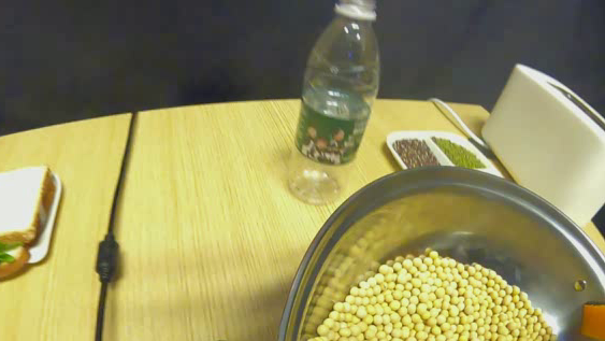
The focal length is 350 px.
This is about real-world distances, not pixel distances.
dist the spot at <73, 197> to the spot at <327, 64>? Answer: 0.266 m
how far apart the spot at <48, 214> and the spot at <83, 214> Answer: 0.033 m
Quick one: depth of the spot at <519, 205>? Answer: 0.219 m
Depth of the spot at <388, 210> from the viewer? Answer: 0.195 m
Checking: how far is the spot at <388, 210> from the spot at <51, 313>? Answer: 0.247 m
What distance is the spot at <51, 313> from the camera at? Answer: 0.178 m
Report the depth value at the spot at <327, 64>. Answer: 0.249 m
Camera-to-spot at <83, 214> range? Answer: 0.260 m
